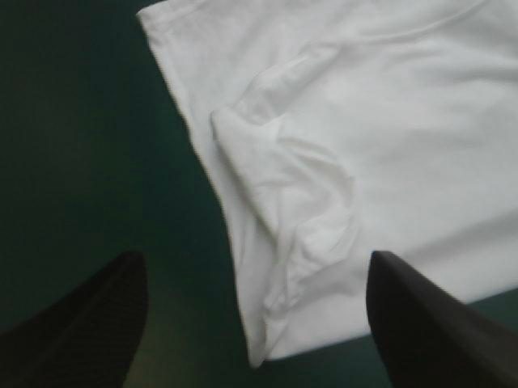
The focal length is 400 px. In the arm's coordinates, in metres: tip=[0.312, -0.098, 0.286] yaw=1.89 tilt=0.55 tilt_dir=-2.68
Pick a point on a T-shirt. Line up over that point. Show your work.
T-shirt: pixel (340, 162)
Where the gripper would land: (280, 260)
Gap right in the image ≈ 0.049 m
Gap up in the image ≈ 0.073 m
Image right, in the arm's axes = (cos(yaw), sin(yaw)) = (cos(1.89), sin(1.89)) = (-0.314, 0.949)
Image up, in the arm's axes = (-sin(yaw), cos(yaw)) = (-0.949, -0.314)
Move = gap right · image right + gap up · image up = 0.049 · (-0.314, 0.949) + 0.073 · (-0.949, -0.314) = (-0.085, 0.024) m
New position = tip + move = (0.312, -0.098) + (-0.085, 0.024) = (0.227, -0.074) m
Distance to move = √((-0.085)² + 0.024²) = 0.088 m
Lined up before the move (within 0.02 m)? 0.088 ≥ 0.02, so no
